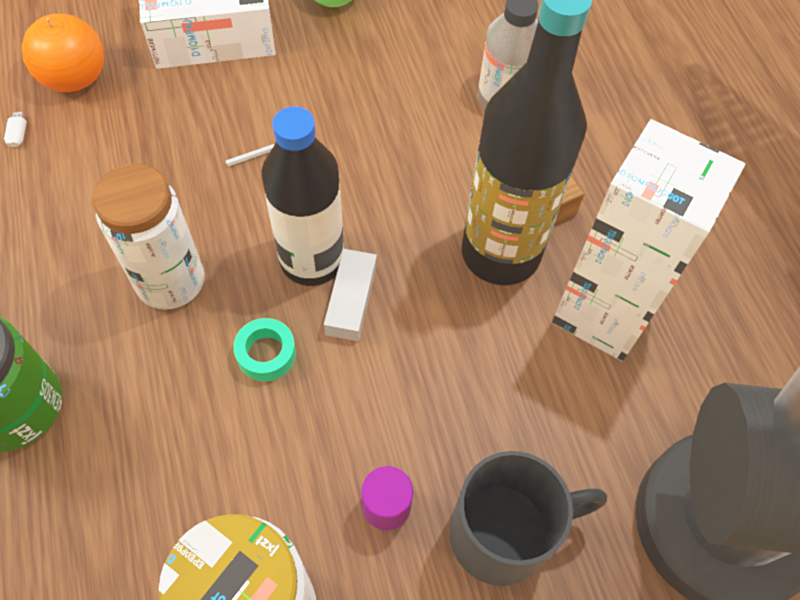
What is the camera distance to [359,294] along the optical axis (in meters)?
0.725

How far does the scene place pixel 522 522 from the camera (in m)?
0.654

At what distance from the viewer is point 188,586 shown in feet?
1.610

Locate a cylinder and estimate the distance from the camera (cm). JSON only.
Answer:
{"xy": [387, 497], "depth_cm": 61.8}

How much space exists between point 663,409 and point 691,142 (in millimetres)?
245

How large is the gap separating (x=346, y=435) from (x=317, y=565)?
106 millimetres

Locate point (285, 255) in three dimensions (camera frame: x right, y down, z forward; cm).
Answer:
(-9.9, -3.9, 71.6)

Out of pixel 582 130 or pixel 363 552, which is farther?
pixel 363 552

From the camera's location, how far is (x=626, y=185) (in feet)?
1.804

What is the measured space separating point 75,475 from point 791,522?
52.4cm

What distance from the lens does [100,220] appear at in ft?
2.081

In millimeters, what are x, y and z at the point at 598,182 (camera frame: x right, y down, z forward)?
(196, -116, 813)

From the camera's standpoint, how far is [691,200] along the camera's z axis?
54.6 cm

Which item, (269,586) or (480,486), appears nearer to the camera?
(269,586)

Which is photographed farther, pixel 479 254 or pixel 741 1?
pixel 741 1

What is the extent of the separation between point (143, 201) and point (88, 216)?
18.7 centimetres

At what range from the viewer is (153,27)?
0.817 meters

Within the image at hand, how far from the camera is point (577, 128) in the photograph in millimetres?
590
